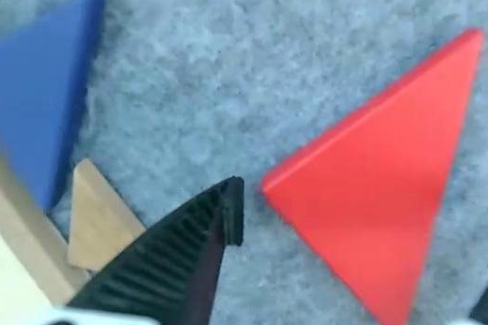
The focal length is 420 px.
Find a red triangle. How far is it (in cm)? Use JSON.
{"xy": [381, 176], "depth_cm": 11.1}
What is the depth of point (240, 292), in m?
0.14
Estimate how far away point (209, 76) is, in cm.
11.5
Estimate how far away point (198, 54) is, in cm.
11.3
